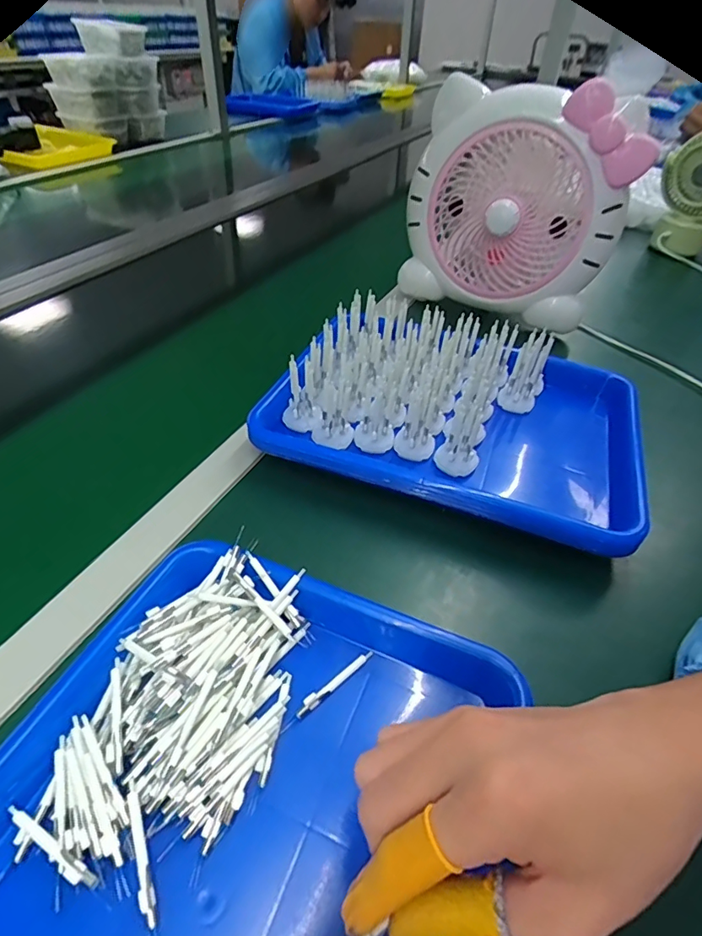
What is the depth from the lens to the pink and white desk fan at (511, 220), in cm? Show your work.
Edges: (594, 77), (532, 328)
Physical size across the line of sight ≈ 30.9 cm
Size in the image = √((594 − 532)² + (328 − 77)²) = 259 px
Focal length ≈ 500 px
Depth = focal length × physical size / size in the image = 500 × 30.9 / 259 = 59.7 cm
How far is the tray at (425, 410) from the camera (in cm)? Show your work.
Edges: (254, 407), (650, 528)
Physical size across the line of sight ≈ 38.0 cm
Size in the image = √((650 − 254)² + (528 − 407)²) = 414 px
Depth = focal length × physical size / size in the image = 500 × 38.0 / 414 = 45.9 cm
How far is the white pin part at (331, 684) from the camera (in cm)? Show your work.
Edges: (295, 715), (370, 652)
Physical size across the line of sight ≈ 5.9 cm
Size in the image = √((370 − 295)² + (715 − 652)²) = 98 px
Depth = focal length × physical size / size in the image = 500 × 5.9 / 98 = 30.1 cm
